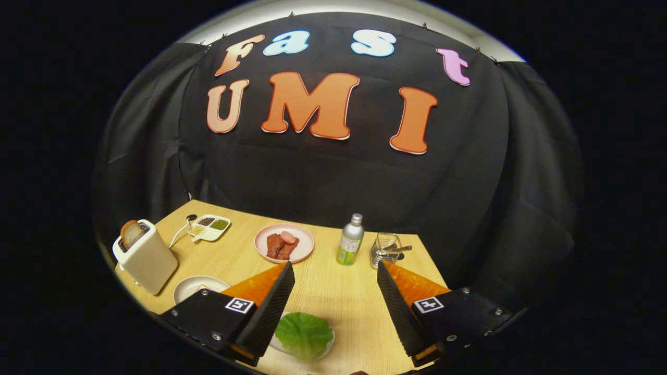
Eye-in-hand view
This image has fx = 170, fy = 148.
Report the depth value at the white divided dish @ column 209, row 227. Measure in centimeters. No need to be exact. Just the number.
50

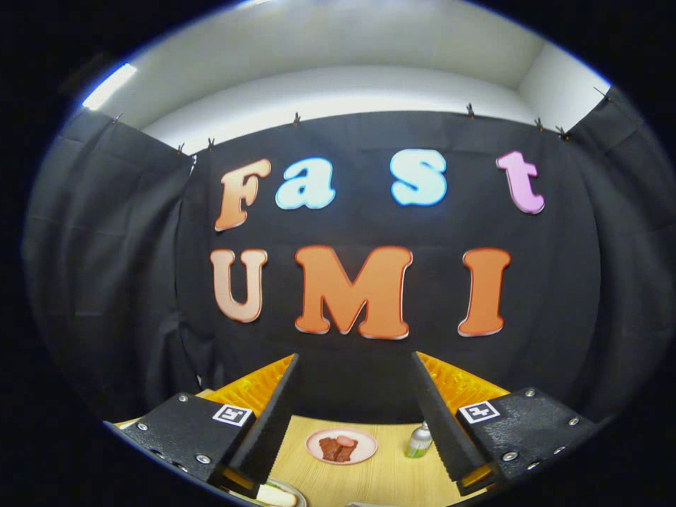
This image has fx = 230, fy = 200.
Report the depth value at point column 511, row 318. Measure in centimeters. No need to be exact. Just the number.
52

